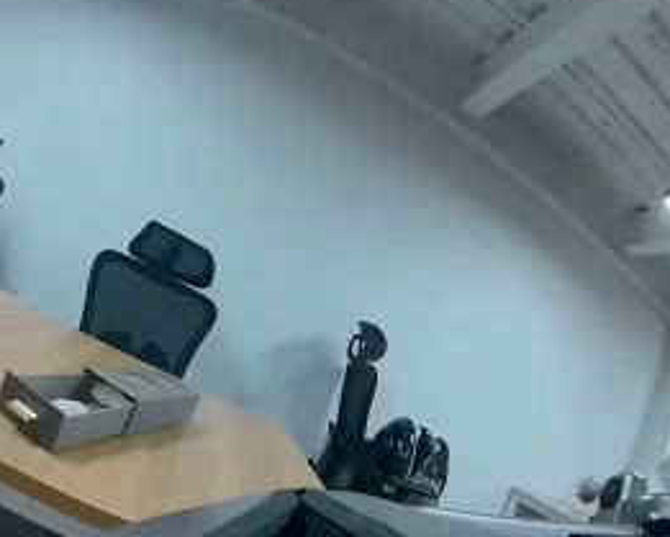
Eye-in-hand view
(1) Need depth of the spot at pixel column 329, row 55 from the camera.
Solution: 220.6 centimeters
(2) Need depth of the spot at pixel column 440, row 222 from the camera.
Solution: 235.9 centimeters
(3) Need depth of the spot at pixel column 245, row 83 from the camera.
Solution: 204.8 centimeters
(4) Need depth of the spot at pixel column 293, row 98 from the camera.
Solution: 213.0 centimeters
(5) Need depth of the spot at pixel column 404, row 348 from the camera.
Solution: 220.2 centimeters
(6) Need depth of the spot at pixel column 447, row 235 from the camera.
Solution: 236.6 centimeters
